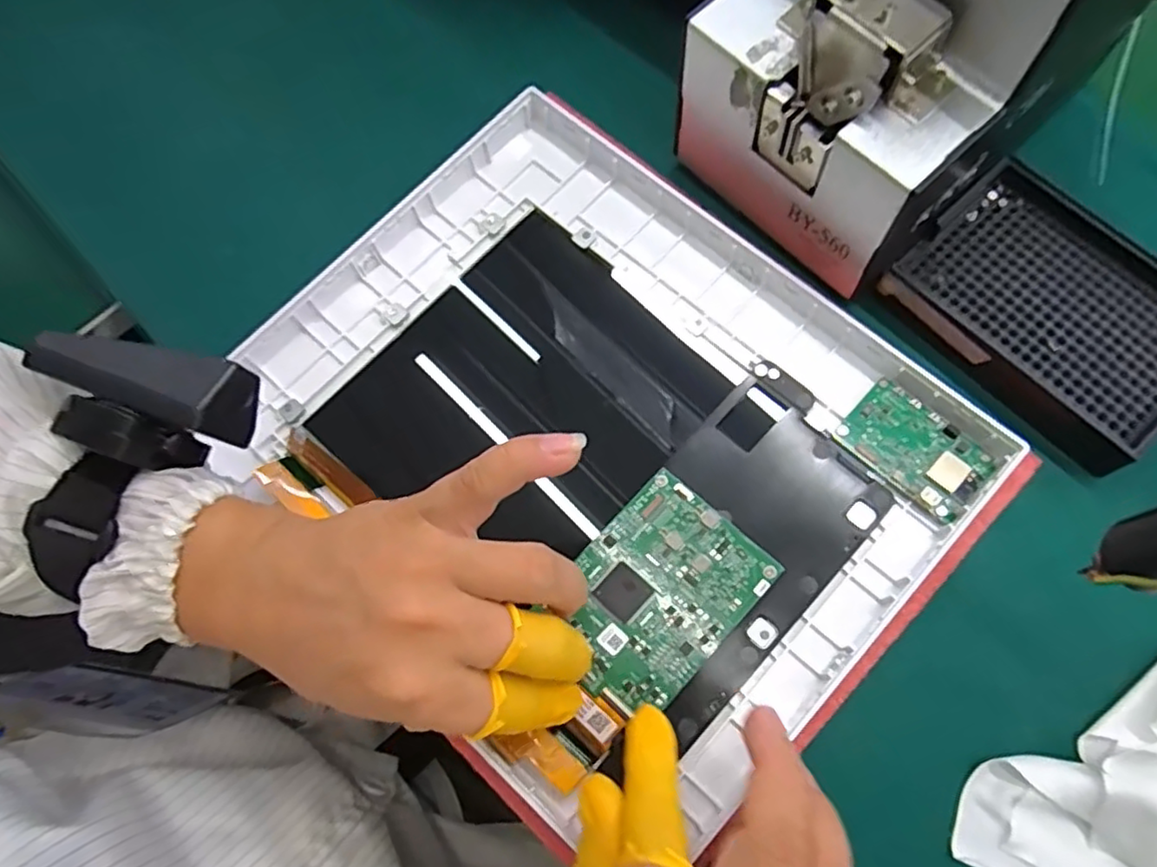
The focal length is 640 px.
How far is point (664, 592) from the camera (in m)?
0.28
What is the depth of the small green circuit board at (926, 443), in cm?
29.2
